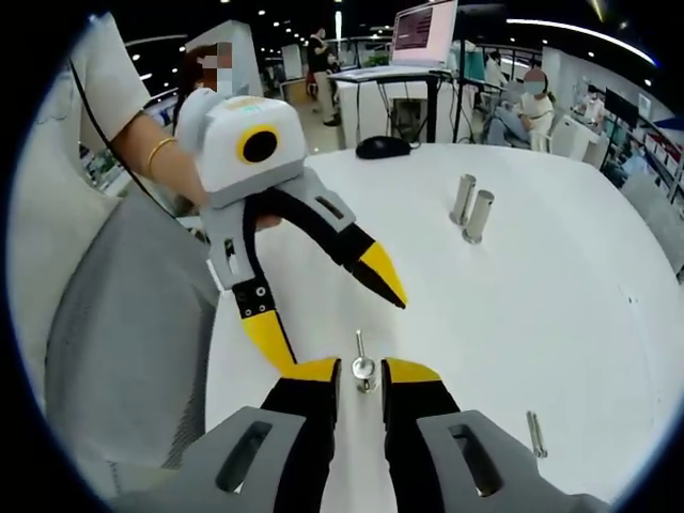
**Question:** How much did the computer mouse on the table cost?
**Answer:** I can't tell what the mouse cost from a photo.

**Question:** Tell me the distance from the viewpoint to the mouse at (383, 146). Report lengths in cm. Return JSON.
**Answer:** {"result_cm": 39.2}

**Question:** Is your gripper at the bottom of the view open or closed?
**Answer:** My gripper is open, with a gap between its two fingertips.

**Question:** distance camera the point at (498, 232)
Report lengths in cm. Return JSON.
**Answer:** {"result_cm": 25.4}

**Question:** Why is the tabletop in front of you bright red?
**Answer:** The tabletop isn't red; it's white.

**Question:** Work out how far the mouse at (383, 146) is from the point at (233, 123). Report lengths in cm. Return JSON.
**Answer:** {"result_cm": 35.3}

